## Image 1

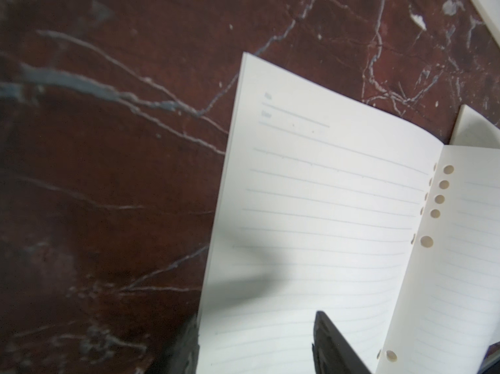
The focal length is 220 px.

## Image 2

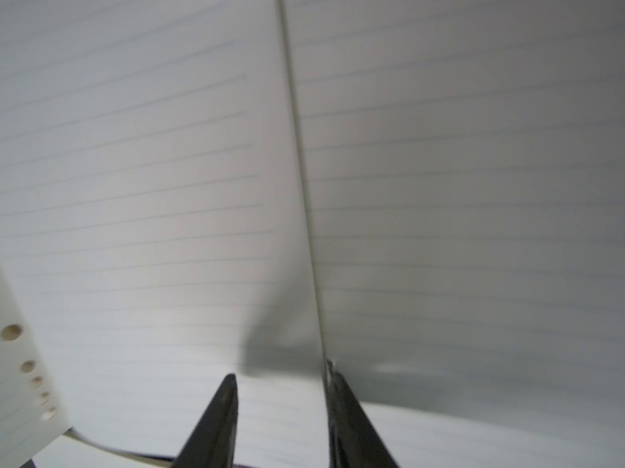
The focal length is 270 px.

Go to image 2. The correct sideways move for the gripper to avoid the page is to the right.
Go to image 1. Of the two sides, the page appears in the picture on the right.
